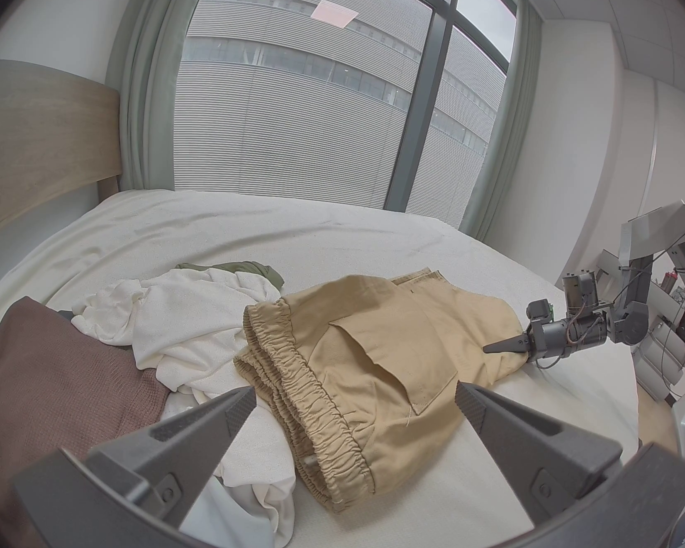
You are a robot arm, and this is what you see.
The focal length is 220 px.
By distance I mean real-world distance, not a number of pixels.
[request] Report the point-to-point distance between the spot at pixel (301, 147) and the spot at pixel (349, 199).
[reply] The distance from the spot at pixel (301, 147) to the spot at pixel (349, 199) is 17 inches.
[request] Report the point-to-point distance between the spot at pixel (453, 111) and the spot at pixel (159, 219).
[reply] The distance from the spot at pixel (453, 111) to the spot at pixel (159, 219) is 68 inches.
[request] Report the point-to-point distance between the spot at pixel (273, 171) and the spot at pixel (291, 269).
[reply] The distance from the spot at pixel (273, 171) to the spot at pixel (291, 269) is 35 inches.
[request] what is distance of the spot at pixel (273, 171) to the camera
[reply] The spot at pixel (273, 171) is at a depth of 41 inches.
[request] is the spot at pixel (159, 219) closer than 8.7 inches to the camera
Return a boolean.
[reply] False
